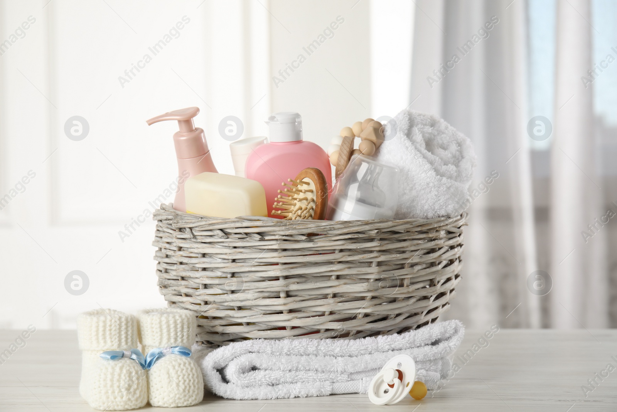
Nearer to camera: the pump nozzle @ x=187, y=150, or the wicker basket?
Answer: wicker basket
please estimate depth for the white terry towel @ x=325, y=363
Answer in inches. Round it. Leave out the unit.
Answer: 30
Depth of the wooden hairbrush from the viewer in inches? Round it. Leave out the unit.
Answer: 31
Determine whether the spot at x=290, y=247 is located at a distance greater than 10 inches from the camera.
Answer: Yes.
